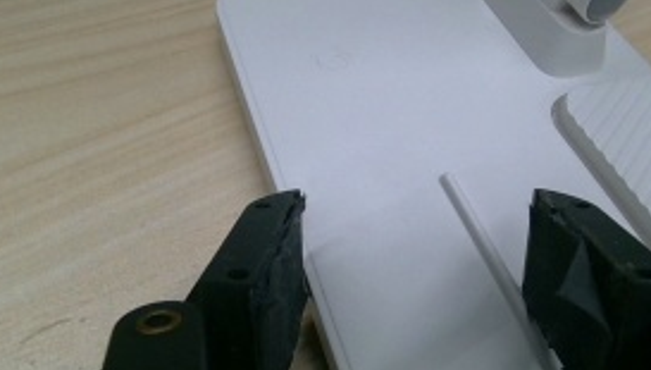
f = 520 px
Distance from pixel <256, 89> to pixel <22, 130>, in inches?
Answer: 2.4 inches.
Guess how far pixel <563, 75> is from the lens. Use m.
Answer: 0.151 meters.
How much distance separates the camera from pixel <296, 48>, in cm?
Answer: 14.8 centimeters.
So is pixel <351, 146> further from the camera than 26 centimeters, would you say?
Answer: No.
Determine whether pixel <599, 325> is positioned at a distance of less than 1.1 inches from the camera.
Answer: No.
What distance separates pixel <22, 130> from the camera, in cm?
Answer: 14.0 centimeters.
